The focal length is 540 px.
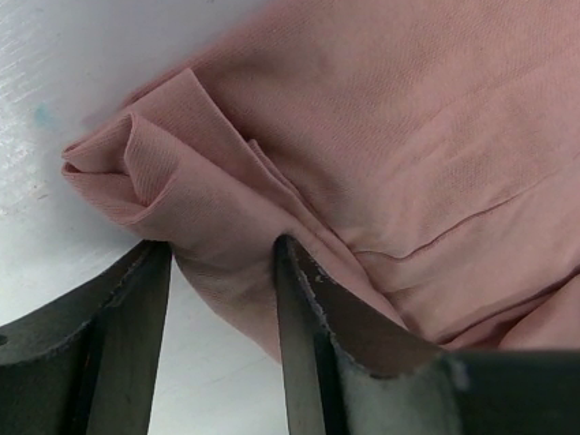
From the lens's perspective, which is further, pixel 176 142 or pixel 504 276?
pixel 504 276

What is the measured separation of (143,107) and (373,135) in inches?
2.40

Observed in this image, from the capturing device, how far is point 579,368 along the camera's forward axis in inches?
1.38

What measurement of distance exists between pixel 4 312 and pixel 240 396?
94mm

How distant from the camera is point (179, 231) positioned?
0.133 metres

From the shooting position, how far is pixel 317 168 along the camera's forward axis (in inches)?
5.67

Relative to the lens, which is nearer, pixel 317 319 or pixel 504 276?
pixel 317 319

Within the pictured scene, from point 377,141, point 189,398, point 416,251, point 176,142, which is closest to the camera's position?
point 176,142

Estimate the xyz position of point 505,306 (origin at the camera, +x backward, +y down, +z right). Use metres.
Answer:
(-0.211, 0.033, 0.081)

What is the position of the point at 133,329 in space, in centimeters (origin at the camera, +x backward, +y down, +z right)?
(-10.1, 2.1, -3.0)

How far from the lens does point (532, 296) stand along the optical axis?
21.3cm

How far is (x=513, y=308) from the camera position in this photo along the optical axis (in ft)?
0.702

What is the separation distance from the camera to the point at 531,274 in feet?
0.671

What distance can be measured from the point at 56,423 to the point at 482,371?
0.051 m

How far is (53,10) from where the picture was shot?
0.106 m

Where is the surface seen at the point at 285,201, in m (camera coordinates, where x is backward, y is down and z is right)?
(-0.146, -0.005, -0.001)

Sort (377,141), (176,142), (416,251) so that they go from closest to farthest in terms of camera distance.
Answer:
(176,142), (377,141), (416,251)

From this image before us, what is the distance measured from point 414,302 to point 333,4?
11.2 cm

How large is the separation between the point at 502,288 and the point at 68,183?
15.6cm

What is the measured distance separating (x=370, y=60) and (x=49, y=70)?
0.077 metres

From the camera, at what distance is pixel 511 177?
16.6 centimetres

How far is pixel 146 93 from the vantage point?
123 millimetres
